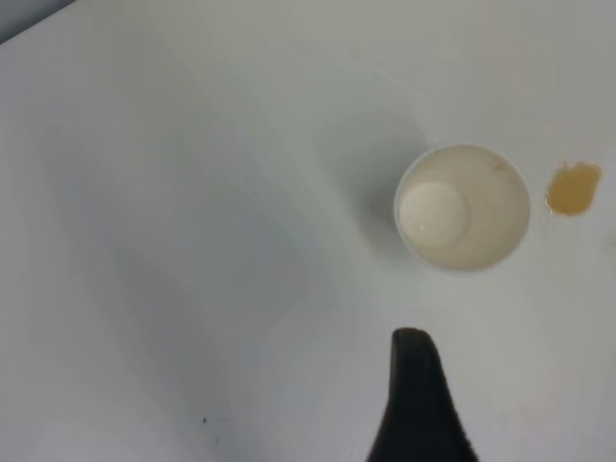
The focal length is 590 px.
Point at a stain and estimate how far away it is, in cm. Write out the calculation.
Pixel: (570, 196)
Edge pixels: (563, 214), (581, 161)
Span in the image = sqrt((581 - 563)^2 + (214 - 161)^2) = 56 px
Real span ≈ 4.8 cm
Distance = focal length * real span / span in the image = 590 * 4.8 / 56 = 50.6 cm
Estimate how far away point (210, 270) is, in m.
0.520
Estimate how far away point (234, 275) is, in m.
0.519
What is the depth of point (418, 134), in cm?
51.3
